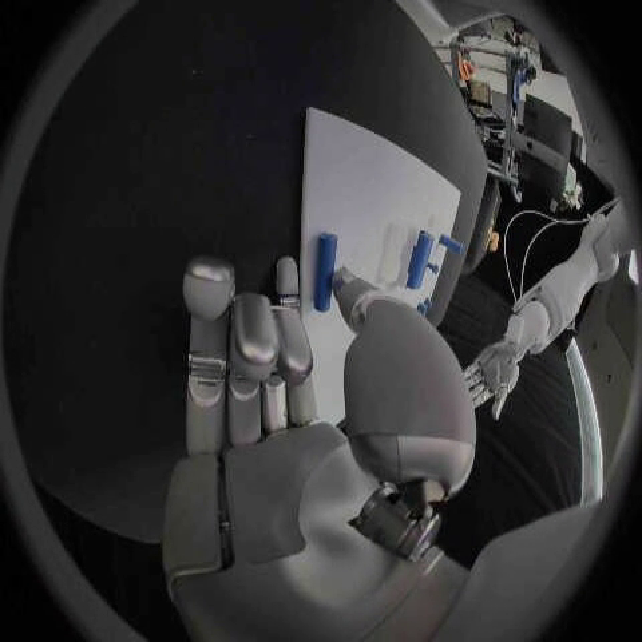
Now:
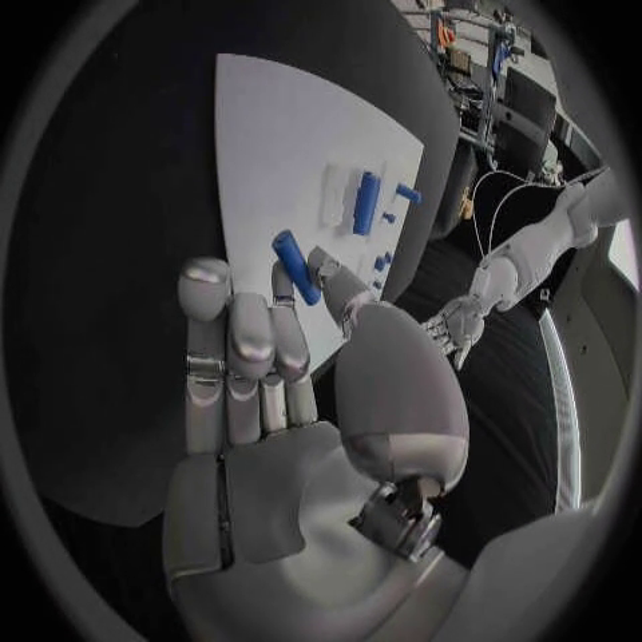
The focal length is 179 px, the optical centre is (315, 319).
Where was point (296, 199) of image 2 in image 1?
[362, 258]
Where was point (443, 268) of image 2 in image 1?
[471, 304]
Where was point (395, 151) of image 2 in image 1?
[439, 204]
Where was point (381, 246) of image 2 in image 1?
[423, 294]
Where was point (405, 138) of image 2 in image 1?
[447, 189]
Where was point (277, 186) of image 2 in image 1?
[349, 245]
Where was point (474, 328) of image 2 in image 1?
[509, 375]
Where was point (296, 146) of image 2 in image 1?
[366, 207]
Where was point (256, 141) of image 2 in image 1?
[335, 201]
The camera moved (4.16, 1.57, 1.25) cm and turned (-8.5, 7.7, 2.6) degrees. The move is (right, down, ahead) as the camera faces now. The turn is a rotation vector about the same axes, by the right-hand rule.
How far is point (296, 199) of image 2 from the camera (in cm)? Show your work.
Match in image 1: (362, 258)
Lens distortion: too large to triangulate
Depth ≈ 16.4 cm
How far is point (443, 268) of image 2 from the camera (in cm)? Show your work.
Match in image 1: (471, 304)
Lens distortion: too large to triangulate
Depth ≈ 163.2 cm
